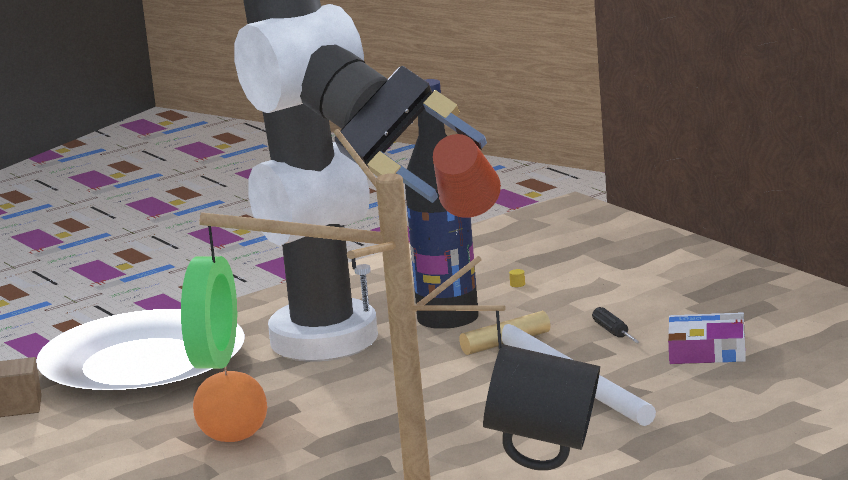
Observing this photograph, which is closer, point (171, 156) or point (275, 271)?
point (275, 271)

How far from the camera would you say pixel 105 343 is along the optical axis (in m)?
2.99

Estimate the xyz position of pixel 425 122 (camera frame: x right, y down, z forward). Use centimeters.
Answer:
(0.2, -14.0, 289.1)

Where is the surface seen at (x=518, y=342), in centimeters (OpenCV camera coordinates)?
(11.1, 12.0, 284.1)

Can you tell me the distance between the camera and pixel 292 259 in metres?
2.88

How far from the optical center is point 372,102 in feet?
8.64

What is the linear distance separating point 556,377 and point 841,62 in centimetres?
83.6

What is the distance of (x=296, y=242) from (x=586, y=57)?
3121mm

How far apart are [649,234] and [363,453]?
0.72m

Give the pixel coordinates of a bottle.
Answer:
(438,236)

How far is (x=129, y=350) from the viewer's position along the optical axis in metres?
2.96

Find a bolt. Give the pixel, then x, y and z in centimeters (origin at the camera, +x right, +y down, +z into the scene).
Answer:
(362, 271), at (-5.5, 2.8, 218.9)

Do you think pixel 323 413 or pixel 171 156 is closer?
pixel 323 413

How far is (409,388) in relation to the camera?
7.863ft

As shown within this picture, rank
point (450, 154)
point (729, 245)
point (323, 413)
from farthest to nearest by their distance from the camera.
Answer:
point (729, 245), point (323, 413), point (450, 154)

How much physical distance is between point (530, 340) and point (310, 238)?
28.6 cm

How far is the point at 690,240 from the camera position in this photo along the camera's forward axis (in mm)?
3173

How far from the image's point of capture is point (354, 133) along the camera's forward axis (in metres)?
2.62

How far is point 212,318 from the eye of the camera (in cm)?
240.6
